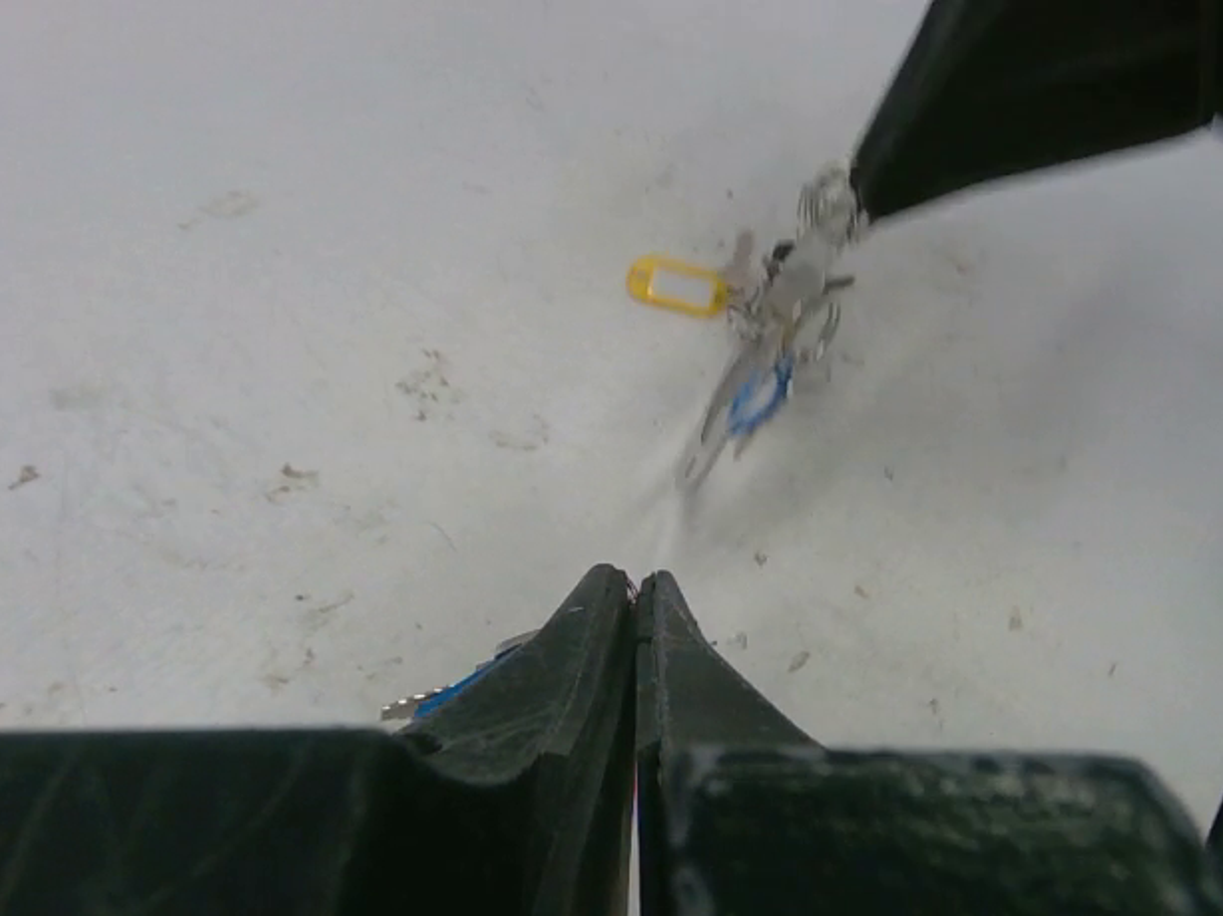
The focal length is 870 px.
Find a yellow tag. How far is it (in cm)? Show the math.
Position in the image: (678, 287)
Opposite edges: (628, 273), (726, 299)
Size in the image = sqrt((726 - 628)^2 + (299 - 273)^2) = 101 px
True size: about 5.0 cm
Depth = focal length * true size / size in the image = 870 * 5.0 / 101 = 43.1 cm
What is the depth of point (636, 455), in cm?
36.8
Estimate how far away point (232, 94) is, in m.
0.45
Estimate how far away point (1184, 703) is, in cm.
34.7
